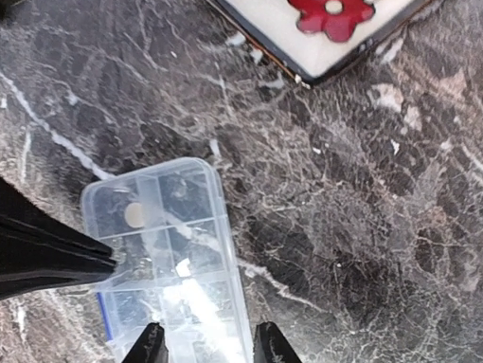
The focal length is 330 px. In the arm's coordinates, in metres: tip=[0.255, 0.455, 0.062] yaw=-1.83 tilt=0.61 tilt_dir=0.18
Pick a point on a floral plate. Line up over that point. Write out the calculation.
Floral plate: pixel (314, 5)
Spot straight below the gripper: (242, 297)
Gap right in the image ≈ 0.039 m
Gap up in the image ≈ 0.129 m
Image right, in the arm's axes = (cos(yaw), sin(yaw)) = (cos(-1.83), sin(-1.83)) = (-0.256, -0.967)
Image up, in the arm's axes = (-sin(yaw), cos(yaw)) = (0.967, -0.256)
Move = gap right · image right + gap up · image up = 0.039 · (-0.256, -0.967) + 0.129 · (0.967, -0.256) = (0.115, -0.071) m
Target = tip + move = (0.255, 0.455) + (0.115, -0.071) = (0.370, 0.384) m
Length of the move = √(0.115² + (-0.071)²) = 0.135 m
Lined up already (within 0.02 m)? 0.135 ≥ 0.02, so no
